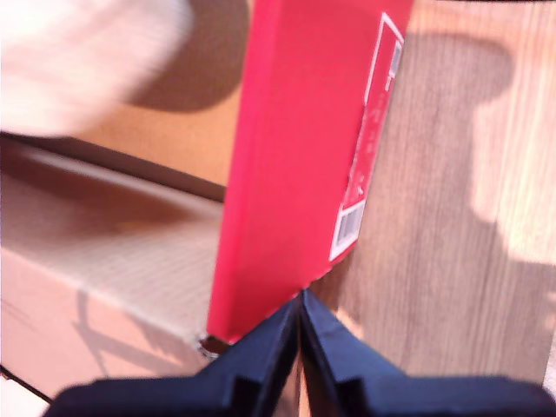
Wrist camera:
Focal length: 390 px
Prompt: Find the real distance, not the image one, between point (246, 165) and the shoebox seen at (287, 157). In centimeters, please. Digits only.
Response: 1.5

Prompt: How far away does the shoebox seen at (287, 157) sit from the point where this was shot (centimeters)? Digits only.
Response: 9.6

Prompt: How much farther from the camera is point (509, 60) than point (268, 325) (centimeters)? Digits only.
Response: 4.4

